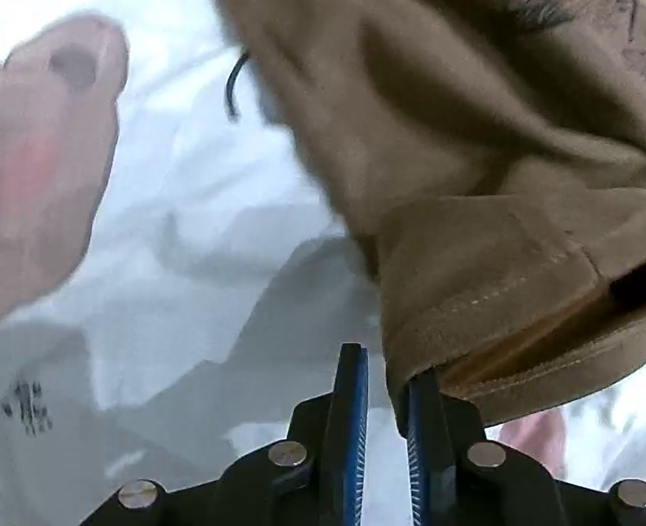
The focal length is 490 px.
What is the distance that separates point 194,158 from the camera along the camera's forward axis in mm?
180

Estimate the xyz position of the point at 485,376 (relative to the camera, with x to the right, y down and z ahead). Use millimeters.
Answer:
(52, 37, 147)

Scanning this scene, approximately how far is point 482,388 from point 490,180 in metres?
0.088

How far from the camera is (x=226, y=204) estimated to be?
0.177 metres

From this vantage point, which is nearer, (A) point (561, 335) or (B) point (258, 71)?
(A) point (561, 335)

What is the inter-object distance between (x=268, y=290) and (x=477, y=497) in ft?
0.373

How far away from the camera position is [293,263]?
0.578 ft

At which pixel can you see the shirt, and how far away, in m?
(462,39), 0.186 m

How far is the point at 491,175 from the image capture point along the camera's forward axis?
7.51 inches

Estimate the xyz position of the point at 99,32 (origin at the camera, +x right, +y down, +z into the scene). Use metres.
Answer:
(-0.107, -0.103, 0.190)

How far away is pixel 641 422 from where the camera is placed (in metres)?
0.182

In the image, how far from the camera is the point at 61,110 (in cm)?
18.4

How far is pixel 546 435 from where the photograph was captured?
17.6 cm

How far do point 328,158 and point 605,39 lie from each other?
0.511 feet

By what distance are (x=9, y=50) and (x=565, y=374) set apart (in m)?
0.279

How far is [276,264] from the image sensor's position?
0.574 ft

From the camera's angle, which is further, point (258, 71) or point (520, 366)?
point (258, 71)
